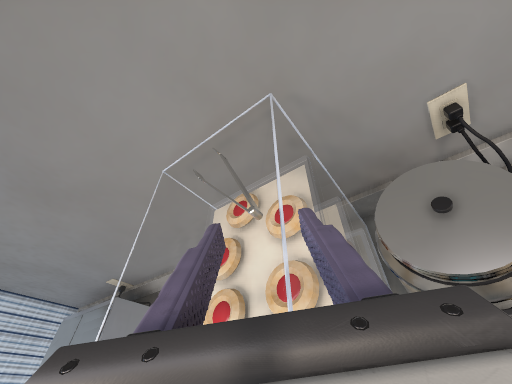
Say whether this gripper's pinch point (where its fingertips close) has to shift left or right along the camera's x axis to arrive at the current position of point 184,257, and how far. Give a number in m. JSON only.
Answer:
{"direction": "left", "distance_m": 0.050}

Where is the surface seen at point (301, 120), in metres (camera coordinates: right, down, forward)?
(0.105, -0.165, 0.542)

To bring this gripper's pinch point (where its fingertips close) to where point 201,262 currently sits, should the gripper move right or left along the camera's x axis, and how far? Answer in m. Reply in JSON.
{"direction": "left", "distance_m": 0.037}

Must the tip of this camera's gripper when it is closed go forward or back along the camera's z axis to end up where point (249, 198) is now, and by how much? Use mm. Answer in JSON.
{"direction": "forward", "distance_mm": 71}

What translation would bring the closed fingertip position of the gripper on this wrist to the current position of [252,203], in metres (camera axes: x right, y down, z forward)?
(-0.009, -0.019, 0.062)

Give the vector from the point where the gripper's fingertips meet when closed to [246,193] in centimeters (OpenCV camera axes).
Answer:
(-1.6, -3.0, 8.2)

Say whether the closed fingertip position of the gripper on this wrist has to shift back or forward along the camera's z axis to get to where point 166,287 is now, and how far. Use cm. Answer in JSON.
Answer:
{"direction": "back", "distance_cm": 8.8}

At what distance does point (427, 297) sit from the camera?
0.068 metres

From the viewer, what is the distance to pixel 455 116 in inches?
19.27

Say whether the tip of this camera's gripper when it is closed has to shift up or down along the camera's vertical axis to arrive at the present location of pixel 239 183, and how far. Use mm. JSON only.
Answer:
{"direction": "up", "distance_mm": 43}

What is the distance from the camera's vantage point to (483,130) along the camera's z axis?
56.2cm

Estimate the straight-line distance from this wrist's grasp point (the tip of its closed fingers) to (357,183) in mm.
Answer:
573

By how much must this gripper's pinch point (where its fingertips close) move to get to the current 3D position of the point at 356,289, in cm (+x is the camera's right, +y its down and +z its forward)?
(3.4, 0.6, -11.5)

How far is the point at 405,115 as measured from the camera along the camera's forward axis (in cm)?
53.3

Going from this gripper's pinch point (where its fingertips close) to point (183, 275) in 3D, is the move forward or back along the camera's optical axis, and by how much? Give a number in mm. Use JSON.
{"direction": "back", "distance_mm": 80}

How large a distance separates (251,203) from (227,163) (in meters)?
0.122

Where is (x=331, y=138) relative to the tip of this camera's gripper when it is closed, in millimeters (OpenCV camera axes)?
(181, -163, 373)

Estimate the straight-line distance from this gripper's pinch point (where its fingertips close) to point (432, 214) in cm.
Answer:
34.8
